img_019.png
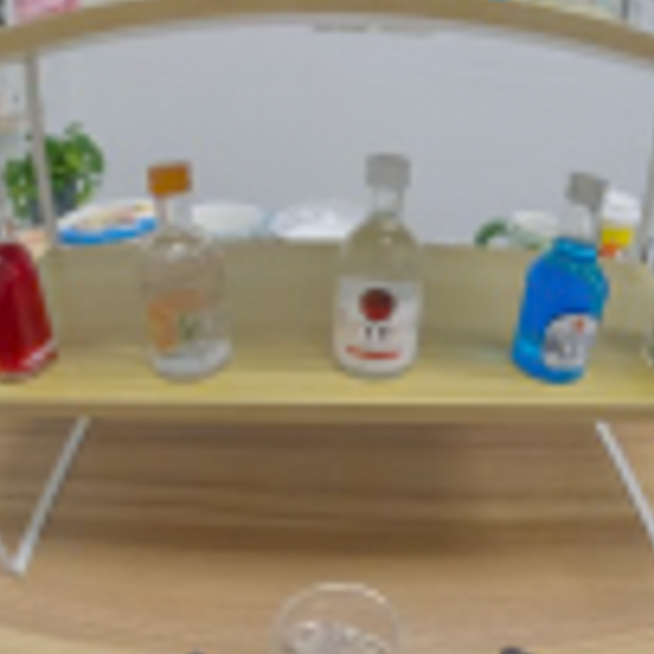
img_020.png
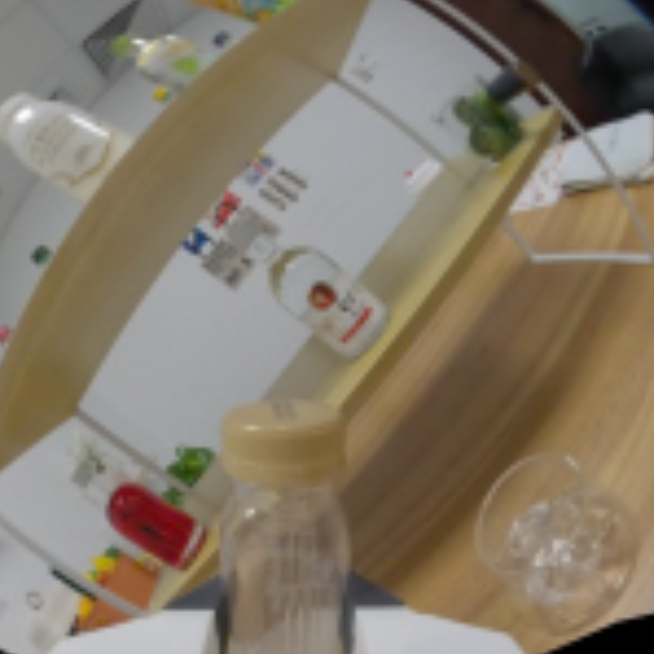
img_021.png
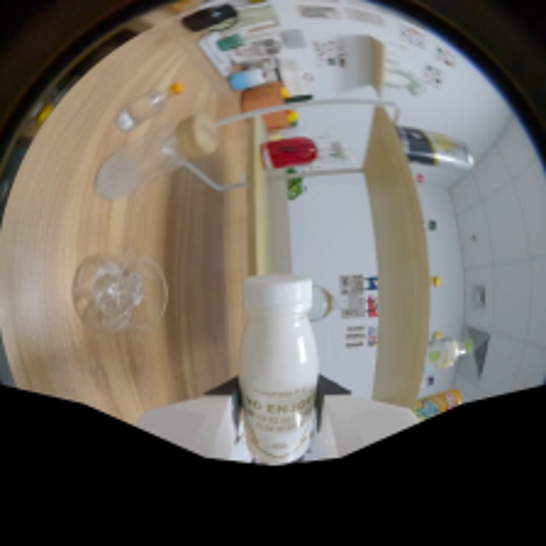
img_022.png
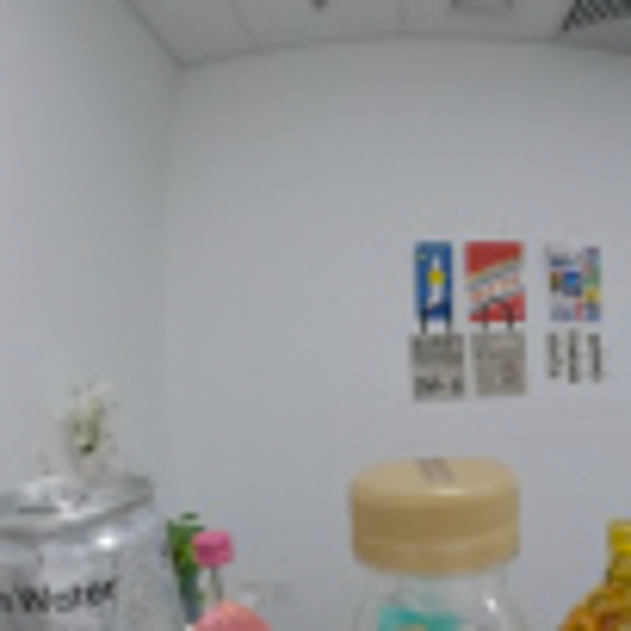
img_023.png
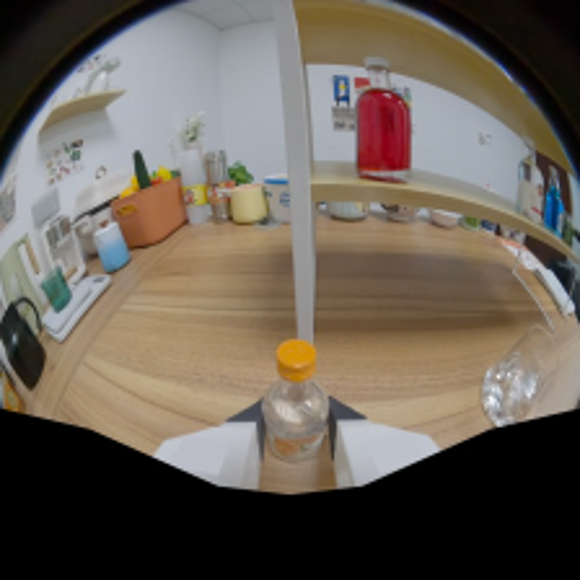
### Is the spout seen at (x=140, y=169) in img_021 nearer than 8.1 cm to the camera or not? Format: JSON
{"result": false}

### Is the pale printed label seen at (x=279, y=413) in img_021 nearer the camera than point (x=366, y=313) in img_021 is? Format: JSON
{"result": true}

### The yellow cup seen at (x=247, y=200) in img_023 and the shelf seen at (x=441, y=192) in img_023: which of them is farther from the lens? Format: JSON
{"result": "yellow cup"}

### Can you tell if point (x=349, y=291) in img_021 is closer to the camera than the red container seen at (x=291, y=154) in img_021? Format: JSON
{"result": false}

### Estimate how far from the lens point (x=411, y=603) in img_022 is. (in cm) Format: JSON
{"result_cm": 9.9}

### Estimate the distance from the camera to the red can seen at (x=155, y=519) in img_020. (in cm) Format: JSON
{"result_cm": 20.3}

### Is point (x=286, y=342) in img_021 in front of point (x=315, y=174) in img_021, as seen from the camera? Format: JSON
{"result": true}

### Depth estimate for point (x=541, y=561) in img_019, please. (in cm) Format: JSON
{"result_cm": 34.6}

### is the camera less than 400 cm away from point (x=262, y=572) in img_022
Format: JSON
{"result": true}

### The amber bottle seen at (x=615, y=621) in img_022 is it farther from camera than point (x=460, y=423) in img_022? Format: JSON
{"result": false}

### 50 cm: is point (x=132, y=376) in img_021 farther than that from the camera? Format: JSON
{"result": false}

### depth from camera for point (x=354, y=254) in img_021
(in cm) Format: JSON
{"result_cm": 193.1}

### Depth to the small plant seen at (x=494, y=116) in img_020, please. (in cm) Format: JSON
{"result_cm": 21.2}

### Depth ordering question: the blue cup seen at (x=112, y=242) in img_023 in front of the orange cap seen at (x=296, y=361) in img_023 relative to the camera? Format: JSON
{"result": false}

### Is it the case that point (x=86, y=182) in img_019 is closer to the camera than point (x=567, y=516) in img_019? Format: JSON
{"result": false}

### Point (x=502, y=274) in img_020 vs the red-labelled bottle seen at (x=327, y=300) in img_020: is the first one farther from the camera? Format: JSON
{"result": true}

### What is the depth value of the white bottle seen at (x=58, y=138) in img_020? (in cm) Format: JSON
{"result_cm": 16.8}

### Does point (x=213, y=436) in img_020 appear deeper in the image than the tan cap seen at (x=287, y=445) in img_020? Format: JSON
{"result": true}

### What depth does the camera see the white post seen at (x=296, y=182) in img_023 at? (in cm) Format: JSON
{"result_cm": 11.4}

